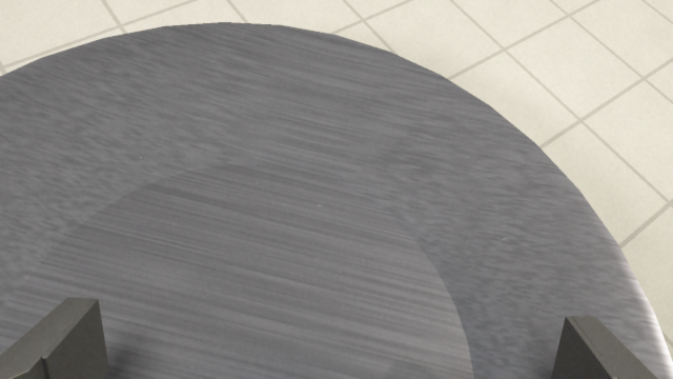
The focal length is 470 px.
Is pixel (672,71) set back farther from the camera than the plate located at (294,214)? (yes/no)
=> yes
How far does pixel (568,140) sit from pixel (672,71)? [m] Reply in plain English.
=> About 0.063 metres apart.
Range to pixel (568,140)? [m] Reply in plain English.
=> 0.159 metres, roughly.
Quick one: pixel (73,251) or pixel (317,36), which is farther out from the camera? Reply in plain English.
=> Pixel (317,36) is more distant.
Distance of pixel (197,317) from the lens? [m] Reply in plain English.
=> It's about 0.114 metres away.
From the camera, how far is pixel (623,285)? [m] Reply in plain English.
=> I'd estimate 0.116 metres.
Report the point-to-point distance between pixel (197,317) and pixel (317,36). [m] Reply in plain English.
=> I get 0.088 metres.
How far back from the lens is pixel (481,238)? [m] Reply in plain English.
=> 0.127 metres from the camera.
